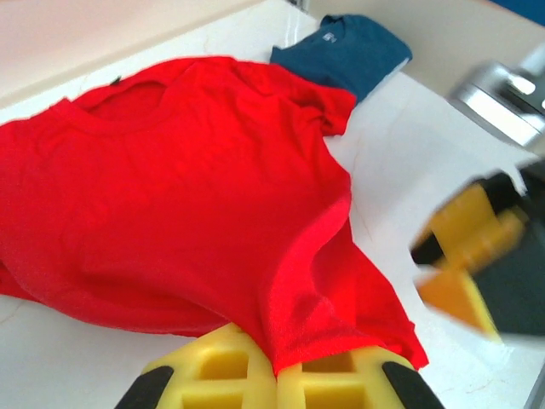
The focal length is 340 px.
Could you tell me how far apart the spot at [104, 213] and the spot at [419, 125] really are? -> About 18.5 inches
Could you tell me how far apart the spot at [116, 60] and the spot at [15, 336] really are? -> About 16.7 inches
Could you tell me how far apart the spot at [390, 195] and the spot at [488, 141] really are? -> About 8.5 inches
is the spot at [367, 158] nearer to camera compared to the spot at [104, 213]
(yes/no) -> No
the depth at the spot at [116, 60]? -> About 21.3 inches
